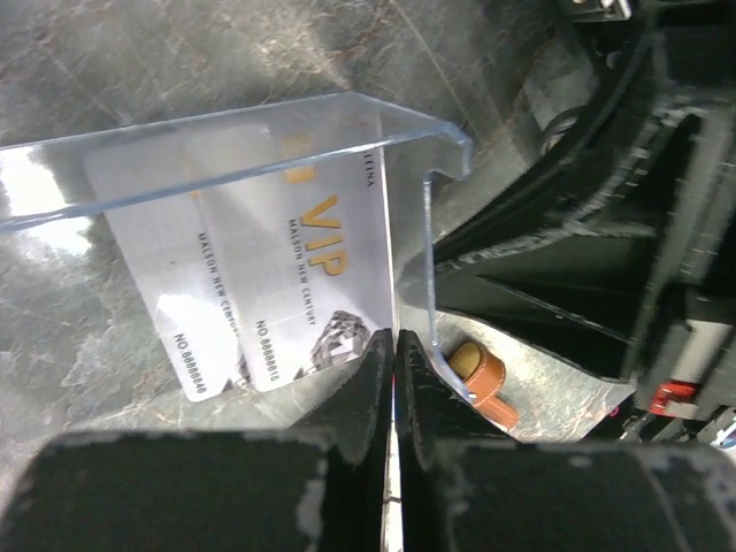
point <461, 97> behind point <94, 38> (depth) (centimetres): 4.4
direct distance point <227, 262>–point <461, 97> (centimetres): 9.9
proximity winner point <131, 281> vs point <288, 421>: point <131, 281>
